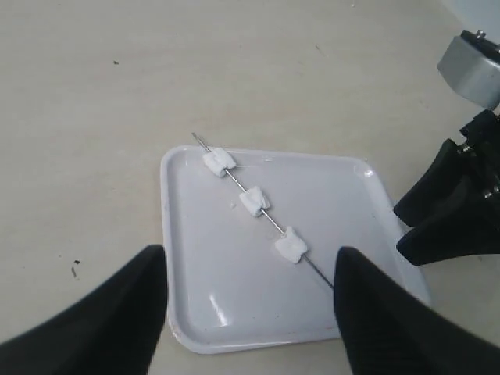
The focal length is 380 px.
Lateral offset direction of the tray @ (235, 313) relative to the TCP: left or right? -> That's left.
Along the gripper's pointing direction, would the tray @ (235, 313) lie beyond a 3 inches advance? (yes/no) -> Yes.
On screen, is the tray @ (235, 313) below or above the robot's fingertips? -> The tray @ (235, 313) appears below the robot's fingertips in the picture.
